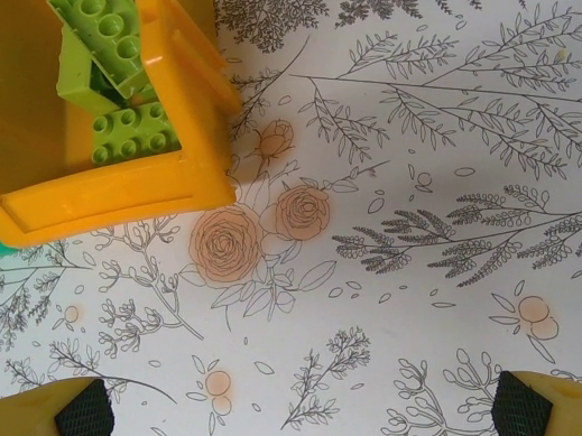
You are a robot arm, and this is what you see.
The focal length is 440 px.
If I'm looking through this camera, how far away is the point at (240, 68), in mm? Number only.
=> 229
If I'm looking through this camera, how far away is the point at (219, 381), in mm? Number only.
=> 202
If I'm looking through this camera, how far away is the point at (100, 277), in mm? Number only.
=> 234
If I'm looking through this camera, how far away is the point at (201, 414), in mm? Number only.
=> 202
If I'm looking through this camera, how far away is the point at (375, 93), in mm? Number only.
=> 203
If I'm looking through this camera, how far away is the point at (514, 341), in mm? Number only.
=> 167
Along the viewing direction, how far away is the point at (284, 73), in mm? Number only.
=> 220
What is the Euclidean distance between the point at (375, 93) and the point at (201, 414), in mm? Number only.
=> 170
